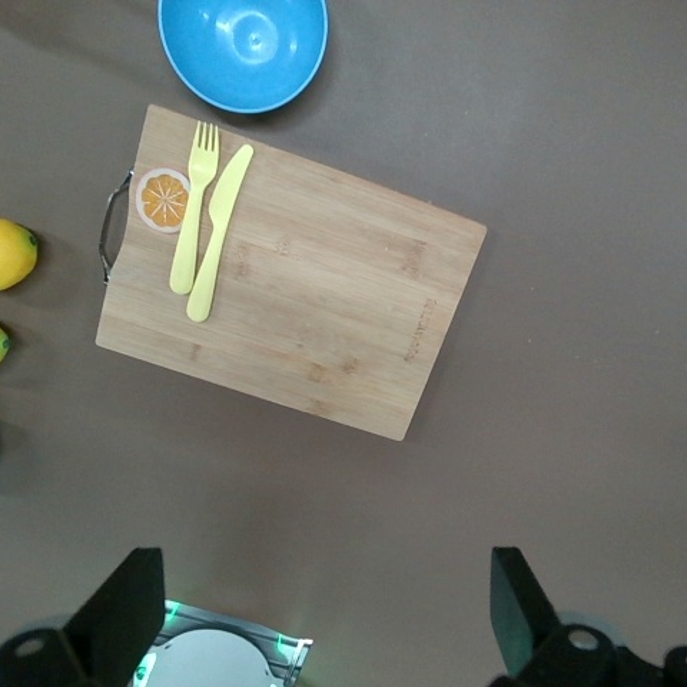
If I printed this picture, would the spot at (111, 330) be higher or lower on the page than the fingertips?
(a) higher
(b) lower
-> (a) higher
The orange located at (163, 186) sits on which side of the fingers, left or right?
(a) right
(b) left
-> (b) left
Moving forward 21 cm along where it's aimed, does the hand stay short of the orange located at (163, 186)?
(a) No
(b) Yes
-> (b) Yes
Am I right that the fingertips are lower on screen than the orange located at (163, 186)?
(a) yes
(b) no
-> (a) yes
